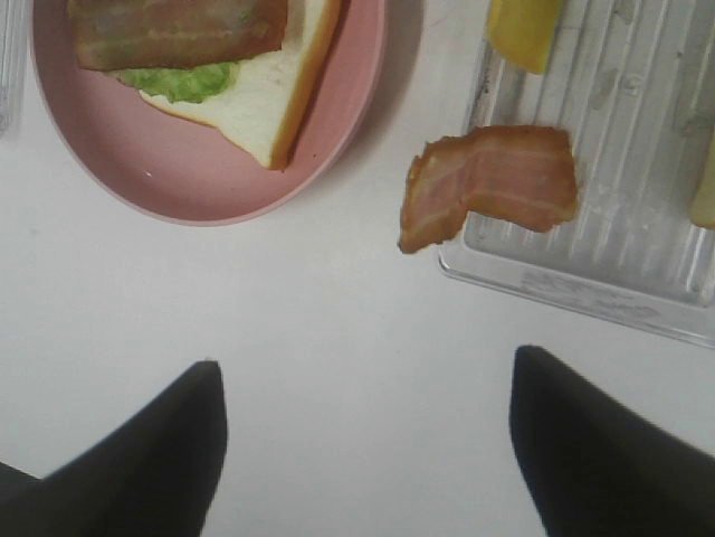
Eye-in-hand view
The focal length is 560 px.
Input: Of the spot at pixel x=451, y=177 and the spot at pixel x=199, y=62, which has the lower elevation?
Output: spot at pixel x=199, y=62
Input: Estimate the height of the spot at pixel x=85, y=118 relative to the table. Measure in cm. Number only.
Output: 1.6
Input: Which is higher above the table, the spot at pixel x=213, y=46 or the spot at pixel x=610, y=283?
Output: spot at pixel x=213, y=46
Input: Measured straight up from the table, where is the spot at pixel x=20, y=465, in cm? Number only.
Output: 0.0
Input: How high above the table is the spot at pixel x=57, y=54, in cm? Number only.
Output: 2.2
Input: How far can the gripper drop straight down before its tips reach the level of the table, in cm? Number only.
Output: 18.3
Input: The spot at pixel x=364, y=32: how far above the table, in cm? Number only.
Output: 1.6
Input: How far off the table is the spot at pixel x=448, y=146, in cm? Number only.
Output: 8.1
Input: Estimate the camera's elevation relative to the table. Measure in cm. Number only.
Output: 29.4
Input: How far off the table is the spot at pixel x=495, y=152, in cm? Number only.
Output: 1.8
